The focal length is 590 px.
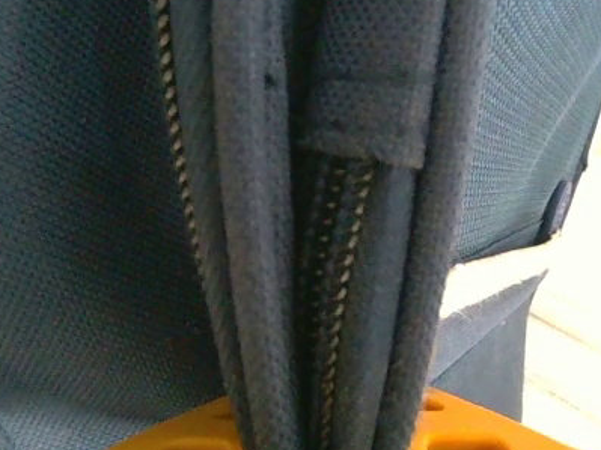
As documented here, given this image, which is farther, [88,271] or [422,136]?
[88,271]

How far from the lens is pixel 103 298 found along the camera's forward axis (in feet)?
0.354

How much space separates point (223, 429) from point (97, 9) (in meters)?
0.061

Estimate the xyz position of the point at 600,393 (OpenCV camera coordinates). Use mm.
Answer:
(351, 197, 683)

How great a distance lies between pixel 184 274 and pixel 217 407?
3.1 cm

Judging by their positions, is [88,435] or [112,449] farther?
[88,435]

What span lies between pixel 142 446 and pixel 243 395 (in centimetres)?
1.7

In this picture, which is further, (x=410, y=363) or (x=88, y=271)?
(x=88, y=271)

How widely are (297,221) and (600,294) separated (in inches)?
28.63

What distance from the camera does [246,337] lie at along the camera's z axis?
0.201 ft

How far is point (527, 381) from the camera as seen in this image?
2.387 feet

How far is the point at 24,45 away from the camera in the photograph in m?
0.087

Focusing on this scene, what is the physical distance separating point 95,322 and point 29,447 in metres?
0.035

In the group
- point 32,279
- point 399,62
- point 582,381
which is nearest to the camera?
point 399,62

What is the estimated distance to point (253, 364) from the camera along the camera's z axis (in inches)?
2.49

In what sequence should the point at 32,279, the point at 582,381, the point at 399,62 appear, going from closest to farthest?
the point at 399,62
the point at 32,279
the point at 582,381

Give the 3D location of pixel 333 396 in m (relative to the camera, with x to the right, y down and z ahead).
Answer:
(0.004, 0.018, 0.064)

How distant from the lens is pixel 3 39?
86 mm

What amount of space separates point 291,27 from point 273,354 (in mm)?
33

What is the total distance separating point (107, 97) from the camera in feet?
0.303

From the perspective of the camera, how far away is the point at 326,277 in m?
0.062

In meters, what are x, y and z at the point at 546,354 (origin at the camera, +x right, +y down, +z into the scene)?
(0.302, 0.159, 0.719)

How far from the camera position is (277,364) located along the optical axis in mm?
62
